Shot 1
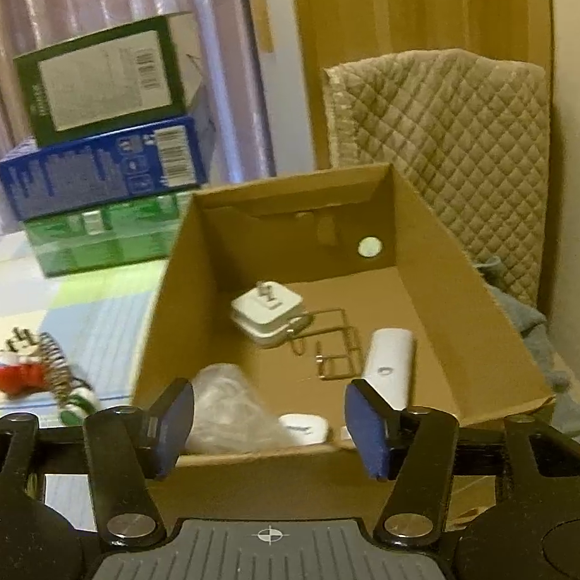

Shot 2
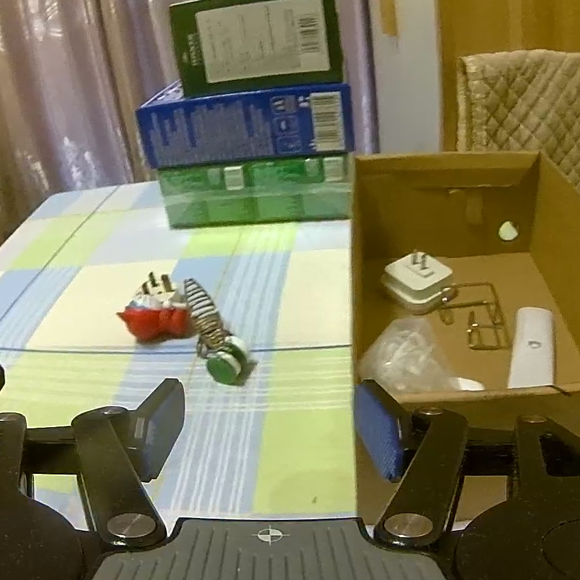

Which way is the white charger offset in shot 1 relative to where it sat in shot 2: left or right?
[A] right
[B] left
[B] left
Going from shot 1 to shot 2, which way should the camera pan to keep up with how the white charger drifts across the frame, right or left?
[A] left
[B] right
[B] right
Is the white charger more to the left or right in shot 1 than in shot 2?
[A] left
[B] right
[A] left
